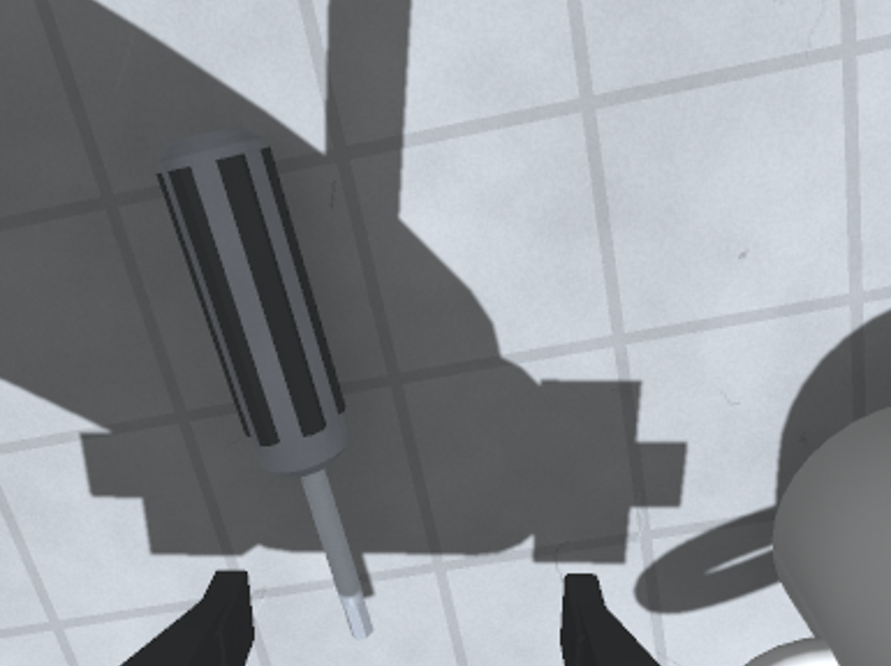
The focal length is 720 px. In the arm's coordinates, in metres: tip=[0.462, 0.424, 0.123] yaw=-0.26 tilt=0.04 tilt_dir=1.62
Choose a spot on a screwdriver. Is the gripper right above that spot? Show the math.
Screwdriver: at (264, 322)
Going straight down, the gripper lands at: (414, 532)
Gap right in the picture ≈ -0.027 m
Gap up in the picture ≈ 0.060 m
Picture right, in the arm's axes = (cos(yaw), sin(yaw)) = (cos(-0.26), sin(-0.26)) = (0.966, -0.257)
Picture up, in the arm's axes = (-sin(yaw), cos(yaw)) = (0.257, 0.966)
Move = gap right × picture right + gap up × picture up = -0.027 × (0.966, -0.257) + 0.060 × (0.257, 0.966) = (-0.011, 0.065) m
New position = tip + move = (0.462, 0.424) + (-0.011, 0.065) = (0.451, 0.489) m
Distance to move = √((-0.011)² + 0.065²) = 0.066 m
Lined up (within 0.02 m)? 0.066 ≥ 0.02, so no
